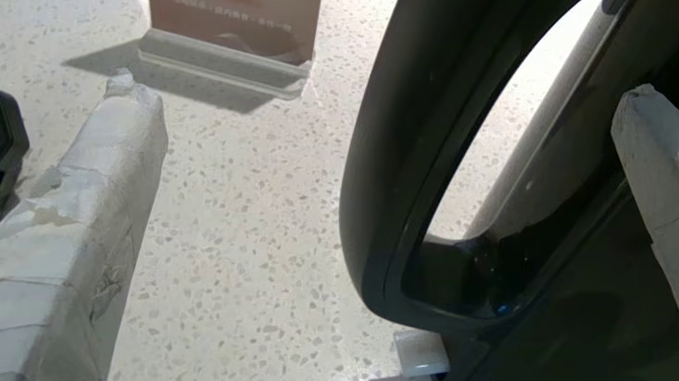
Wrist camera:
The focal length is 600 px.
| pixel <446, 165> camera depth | 13.1 cm. |
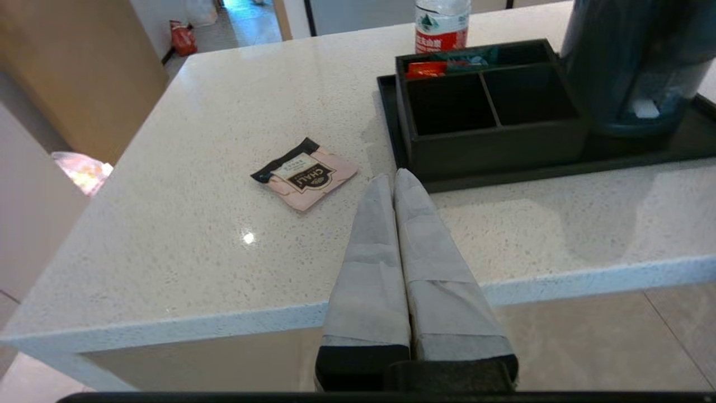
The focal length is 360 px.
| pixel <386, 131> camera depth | 44.0 cm. |
